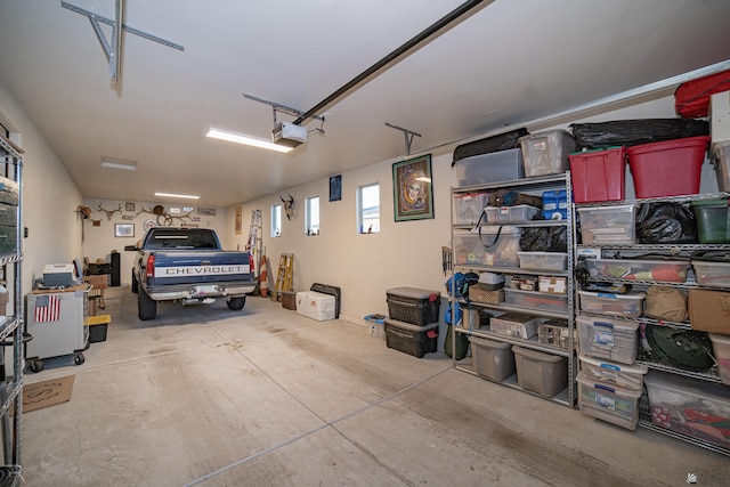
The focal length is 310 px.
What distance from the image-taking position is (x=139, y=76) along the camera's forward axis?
2506 millimetres

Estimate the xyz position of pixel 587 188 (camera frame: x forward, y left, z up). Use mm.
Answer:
(2543, -1831, 450)

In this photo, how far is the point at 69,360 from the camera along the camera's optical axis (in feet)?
11.6

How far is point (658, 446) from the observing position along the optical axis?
6.93 feet

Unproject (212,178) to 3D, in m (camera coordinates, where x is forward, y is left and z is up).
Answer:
(6.46, 3.18, 1.36)

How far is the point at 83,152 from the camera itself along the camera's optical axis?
4.65 meters

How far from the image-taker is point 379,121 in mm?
3408

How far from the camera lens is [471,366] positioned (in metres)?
3.47

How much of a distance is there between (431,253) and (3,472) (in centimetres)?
406

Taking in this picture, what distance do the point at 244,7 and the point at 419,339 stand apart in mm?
3504

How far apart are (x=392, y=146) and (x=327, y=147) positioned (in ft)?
2.99

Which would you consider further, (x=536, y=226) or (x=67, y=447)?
(x=536, y=226)

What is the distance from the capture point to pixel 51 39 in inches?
80.5

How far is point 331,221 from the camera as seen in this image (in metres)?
6.23

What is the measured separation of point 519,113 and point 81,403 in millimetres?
4897

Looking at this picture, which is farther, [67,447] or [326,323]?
[326,323]

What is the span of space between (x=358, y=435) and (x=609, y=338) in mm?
2069

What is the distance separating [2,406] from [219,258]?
13.0 ft

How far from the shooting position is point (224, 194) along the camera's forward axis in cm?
855

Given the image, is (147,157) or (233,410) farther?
(147,157)

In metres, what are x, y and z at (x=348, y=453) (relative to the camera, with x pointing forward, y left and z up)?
(2.04, 0.11, -1.38)

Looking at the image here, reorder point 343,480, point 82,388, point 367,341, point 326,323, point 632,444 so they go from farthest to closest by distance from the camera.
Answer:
point 326,323 → point 367,341 → point 82,388 → point 632,444 → point 343,480

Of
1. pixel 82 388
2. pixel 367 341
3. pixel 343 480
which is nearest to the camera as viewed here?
pixel 343 480
